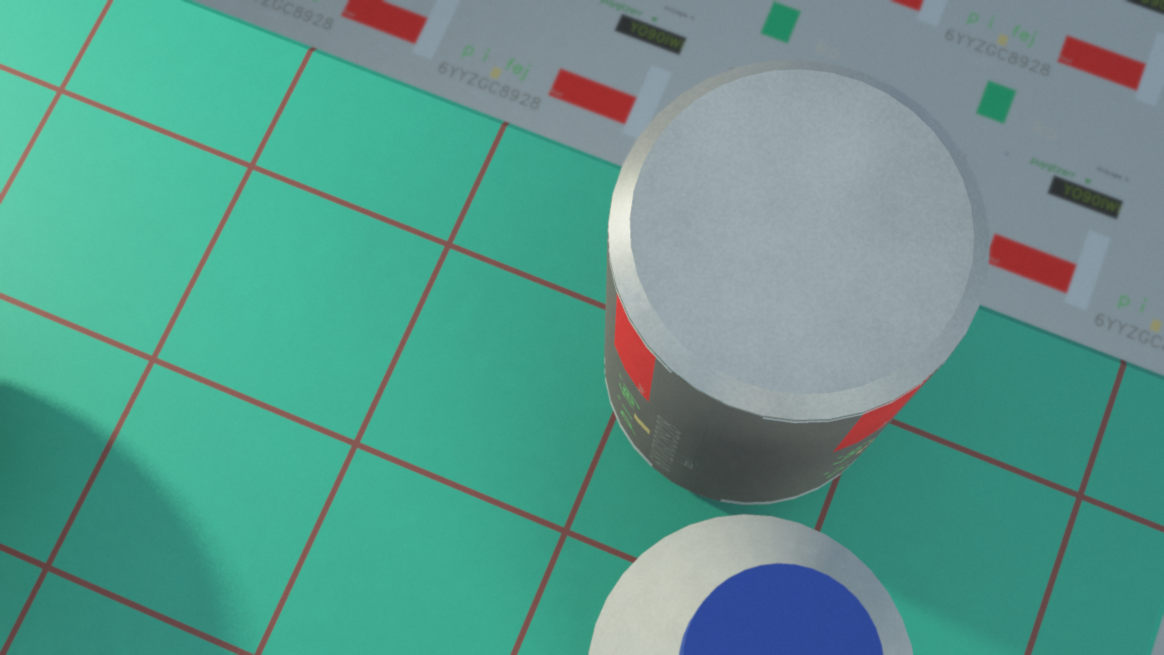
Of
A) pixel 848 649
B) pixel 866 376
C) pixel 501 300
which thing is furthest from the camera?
pixel 501 300

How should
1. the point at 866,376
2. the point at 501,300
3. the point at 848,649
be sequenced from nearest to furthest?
the point at 848,649 < the point at 866,376 < the point at 501,300

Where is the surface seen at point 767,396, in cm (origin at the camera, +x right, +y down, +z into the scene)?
(3.5, 1.3, 27.9)

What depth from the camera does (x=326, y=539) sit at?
0.381 meters

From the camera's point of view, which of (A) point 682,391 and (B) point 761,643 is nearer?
(B) point 761,643

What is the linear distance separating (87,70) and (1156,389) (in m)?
0.302

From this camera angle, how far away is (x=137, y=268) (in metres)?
0.402

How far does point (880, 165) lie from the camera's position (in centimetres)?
29.0

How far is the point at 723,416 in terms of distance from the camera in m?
0.292

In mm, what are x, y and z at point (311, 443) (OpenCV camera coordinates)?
(-70, 30, 388)

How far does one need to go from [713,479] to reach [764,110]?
0.324 feet

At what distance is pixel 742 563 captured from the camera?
0.827 feet

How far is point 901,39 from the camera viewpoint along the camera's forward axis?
134.5 centimetres

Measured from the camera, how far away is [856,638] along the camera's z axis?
0.223 meters

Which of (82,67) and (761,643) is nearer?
(761,643)

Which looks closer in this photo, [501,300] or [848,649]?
[848,649]

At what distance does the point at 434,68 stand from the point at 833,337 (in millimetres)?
1100

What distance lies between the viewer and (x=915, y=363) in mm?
280

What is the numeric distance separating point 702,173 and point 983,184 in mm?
1073

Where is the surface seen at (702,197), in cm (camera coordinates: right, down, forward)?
(2.3, -2.5, 28.9)

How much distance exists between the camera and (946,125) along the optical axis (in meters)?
1.322

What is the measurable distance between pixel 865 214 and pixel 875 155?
12 millimetres

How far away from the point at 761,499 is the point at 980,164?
1007 millimetres
